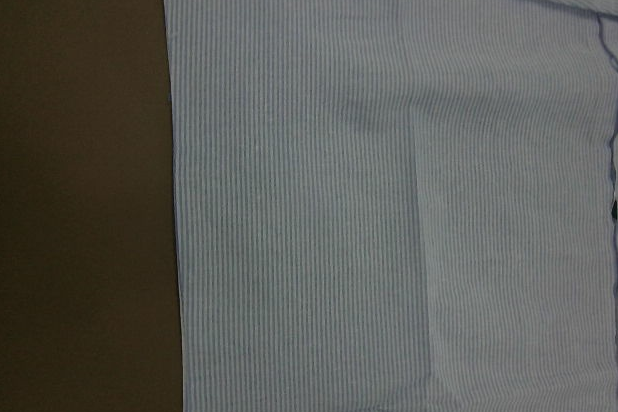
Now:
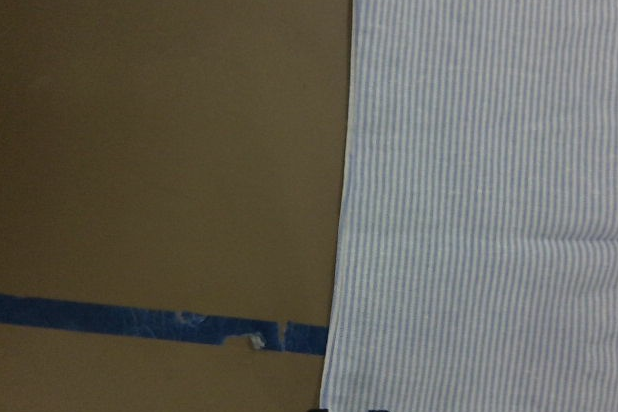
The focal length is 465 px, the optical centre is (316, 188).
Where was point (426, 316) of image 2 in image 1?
out of view
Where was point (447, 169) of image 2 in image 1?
[254, 385]
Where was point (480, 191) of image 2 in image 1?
[278, 396]
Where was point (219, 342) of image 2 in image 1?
out of view
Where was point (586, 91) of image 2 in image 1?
[342, 316]
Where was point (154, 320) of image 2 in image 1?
out of view
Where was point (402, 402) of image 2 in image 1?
out of view
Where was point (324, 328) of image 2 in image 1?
out of view
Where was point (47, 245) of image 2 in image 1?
out of view
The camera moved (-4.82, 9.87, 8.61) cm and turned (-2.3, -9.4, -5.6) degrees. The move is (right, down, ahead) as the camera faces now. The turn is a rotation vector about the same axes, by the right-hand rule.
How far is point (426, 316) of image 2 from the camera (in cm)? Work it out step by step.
Match in image 1: out of view, so can't triangulate
Estimated depth ≈ 16.5 cm
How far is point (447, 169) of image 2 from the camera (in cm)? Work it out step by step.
Match in image 1: (254, 385)
Lens distortion: small
With the camera's turn undone = (254, 385) rotated by (2.3, 9.4, 5.6) degrees = (313, 358)
Shift in y = 358 - 169 = 189 px
Pixels from centre = 358 - 188 = 170 px
Depth = (focal length * move down - pixels from centre * move ahead) / shift = (465 * 9.87 - 170 * 8.61) / 189 = (4589.55 - 1463.7) / 189 = 3125.85 / 189 = 16.5 cm
